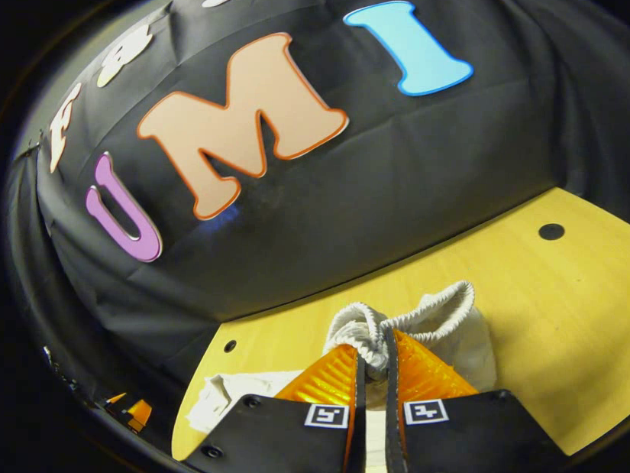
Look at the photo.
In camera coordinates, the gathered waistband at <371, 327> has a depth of 5 in.
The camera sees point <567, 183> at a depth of 15 in.
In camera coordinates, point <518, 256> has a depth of 13 in.
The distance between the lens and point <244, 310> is 28 in.
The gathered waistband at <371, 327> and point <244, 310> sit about 25 in from each other.
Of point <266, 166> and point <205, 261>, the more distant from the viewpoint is point <205, 261>.
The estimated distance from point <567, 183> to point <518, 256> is 14 in.
